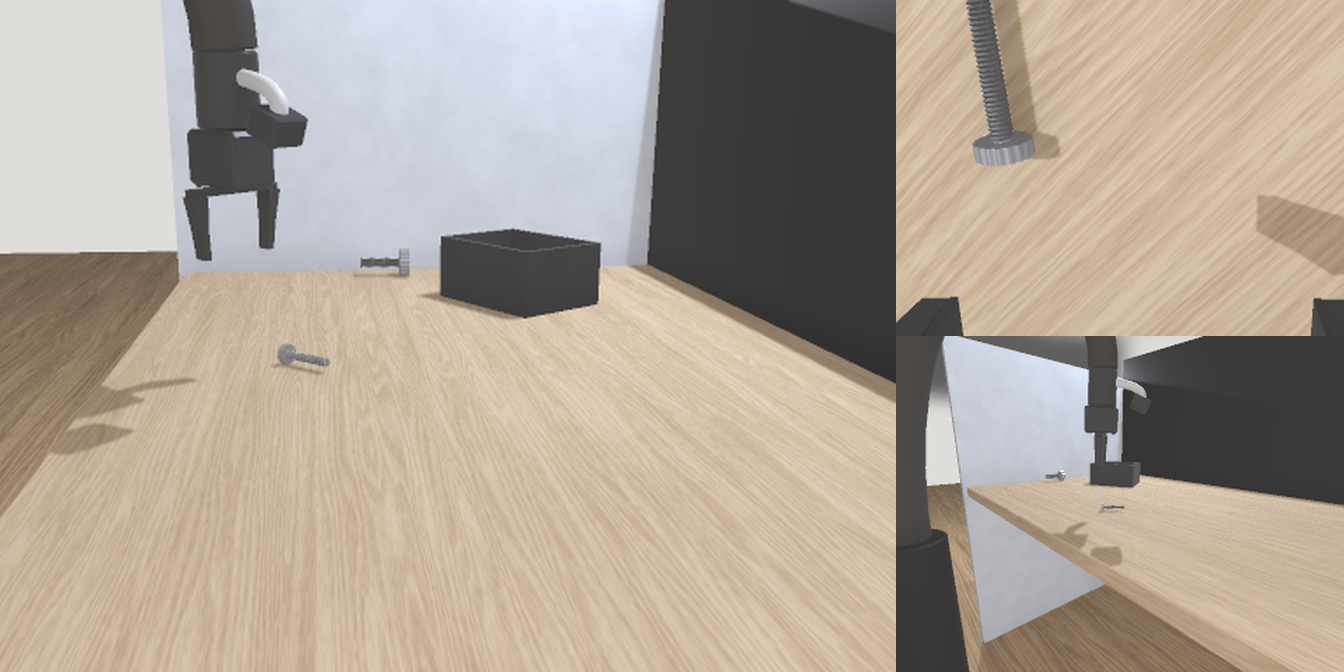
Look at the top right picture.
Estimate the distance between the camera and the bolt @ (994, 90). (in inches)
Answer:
8.1
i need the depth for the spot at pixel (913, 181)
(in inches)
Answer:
9.3
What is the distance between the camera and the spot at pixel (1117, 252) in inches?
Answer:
9.3
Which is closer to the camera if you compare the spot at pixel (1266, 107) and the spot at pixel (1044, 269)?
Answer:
spot at pixel (1266, 107)
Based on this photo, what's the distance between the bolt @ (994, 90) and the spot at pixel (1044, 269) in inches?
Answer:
2.8
